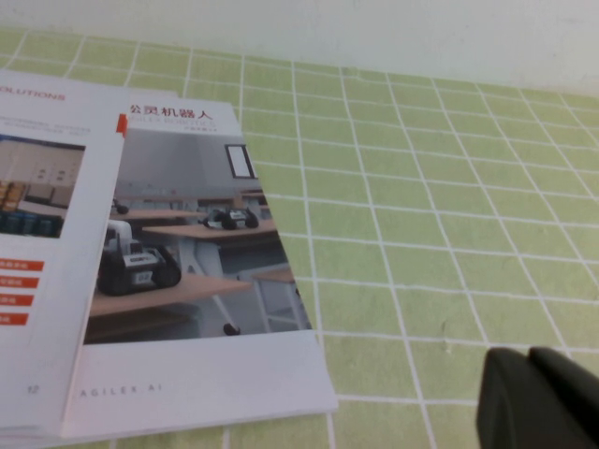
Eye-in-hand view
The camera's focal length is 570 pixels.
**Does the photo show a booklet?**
yep

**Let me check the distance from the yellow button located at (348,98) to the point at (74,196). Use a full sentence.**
There isn't a yellow button in this view.

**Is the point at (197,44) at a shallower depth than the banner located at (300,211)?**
I don't see any banner in this image.

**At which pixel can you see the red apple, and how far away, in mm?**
This image doesn't seem to have a red apple in it.

